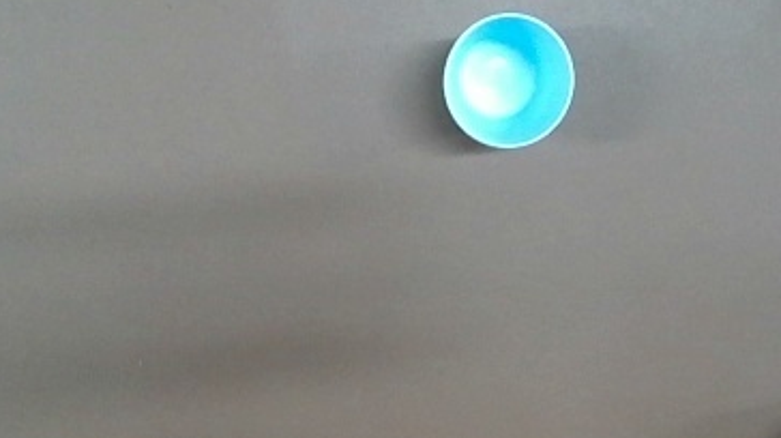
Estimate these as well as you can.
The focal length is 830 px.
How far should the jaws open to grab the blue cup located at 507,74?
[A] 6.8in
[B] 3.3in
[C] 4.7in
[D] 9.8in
[B]

